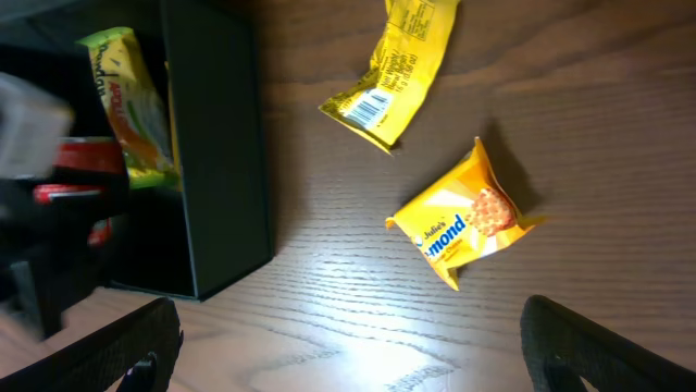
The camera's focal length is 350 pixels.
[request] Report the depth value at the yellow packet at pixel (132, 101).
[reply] approximately 26.0 cm
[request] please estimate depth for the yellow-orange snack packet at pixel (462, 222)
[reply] approximately 19.9 cm
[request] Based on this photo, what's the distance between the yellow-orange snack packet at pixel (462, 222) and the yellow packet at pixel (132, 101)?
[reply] approximately 24.7 cm
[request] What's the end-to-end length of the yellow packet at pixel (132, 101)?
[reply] approximately 11.8 cm
